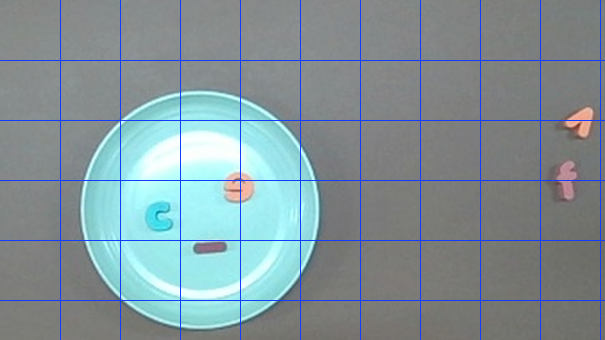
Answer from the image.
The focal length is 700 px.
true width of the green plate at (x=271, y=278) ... 7.8 inches
